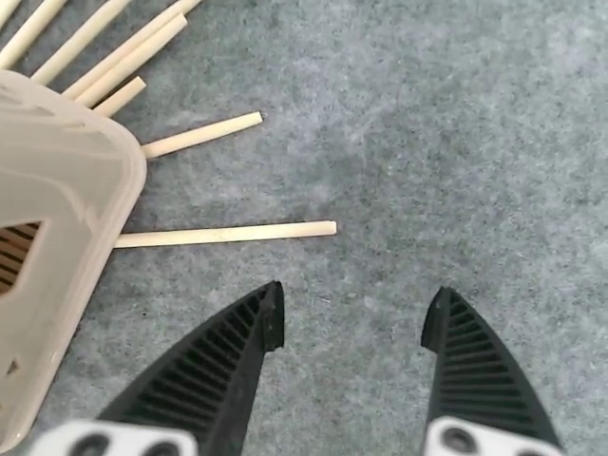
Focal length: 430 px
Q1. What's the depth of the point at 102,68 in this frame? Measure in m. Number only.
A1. 0.168

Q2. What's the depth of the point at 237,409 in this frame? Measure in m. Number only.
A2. 0.095

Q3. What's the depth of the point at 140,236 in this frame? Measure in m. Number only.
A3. 0.171

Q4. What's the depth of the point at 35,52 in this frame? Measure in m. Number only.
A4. 0.173

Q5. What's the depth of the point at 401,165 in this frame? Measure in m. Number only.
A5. 0.168

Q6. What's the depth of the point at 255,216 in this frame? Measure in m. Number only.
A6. 0.171

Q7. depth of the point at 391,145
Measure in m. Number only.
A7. 0.168

